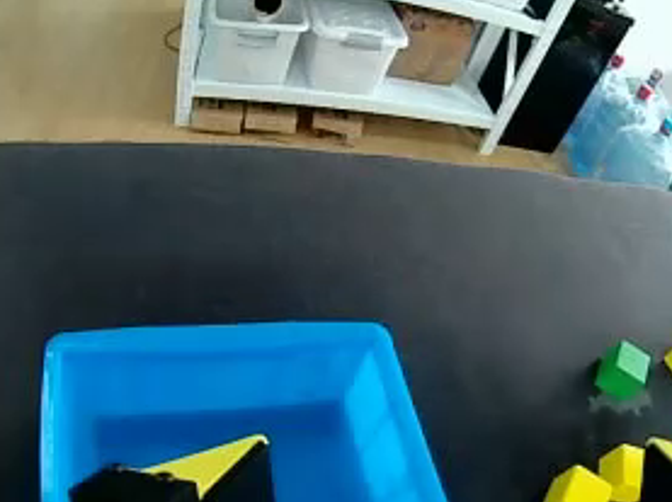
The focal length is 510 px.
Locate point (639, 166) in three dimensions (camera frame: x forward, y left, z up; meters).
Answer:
(1.537, -1.041, 0.308)

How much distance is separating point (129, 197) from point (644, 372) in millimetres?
410

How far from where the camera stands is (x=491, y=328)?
35.8 cm

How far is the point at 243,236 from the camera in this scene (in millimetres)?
365

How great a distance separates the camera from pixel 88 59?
169.5 cm

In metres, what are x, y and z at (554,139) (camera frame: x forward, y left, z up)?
(1.880, -0.860, 0.457)

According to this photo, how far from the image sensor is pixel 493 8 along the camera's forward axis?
4.546 ft

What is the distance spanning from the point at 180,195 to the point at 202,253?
0.191 feet

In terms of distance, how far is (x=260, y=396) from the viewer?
274mm

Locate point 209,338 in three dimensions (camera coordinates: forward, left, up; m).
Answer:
(0.234, 0.060, -0.040)

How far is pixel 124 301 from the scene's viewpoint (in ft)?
1.02

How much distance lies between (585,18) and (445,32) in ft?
1.62

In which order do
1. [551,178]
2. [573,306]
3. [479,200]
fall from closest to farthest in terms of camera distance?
[573,306], [479,200], [551,178]

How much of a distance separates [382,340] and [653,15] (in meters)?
2.71

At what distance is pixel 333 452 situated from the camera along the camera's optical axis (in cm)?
27.3

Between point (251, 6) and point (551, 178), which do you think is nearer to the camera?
point (551, 178)

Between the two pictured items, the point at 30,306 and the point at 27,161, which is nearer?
the point at 30,306

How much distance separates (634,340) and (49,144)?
20.85 inches

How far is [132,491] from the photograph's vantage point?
75mm

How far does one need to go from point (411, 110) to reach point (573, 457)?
1.49 meters

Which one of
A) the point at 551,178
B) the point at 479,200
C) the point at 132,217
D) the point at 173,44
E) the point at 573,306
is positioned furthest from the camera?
the point at 173,44

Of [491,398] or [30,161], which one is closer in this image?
[491,398]

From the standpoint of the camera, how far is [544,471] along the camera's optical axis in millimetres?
287
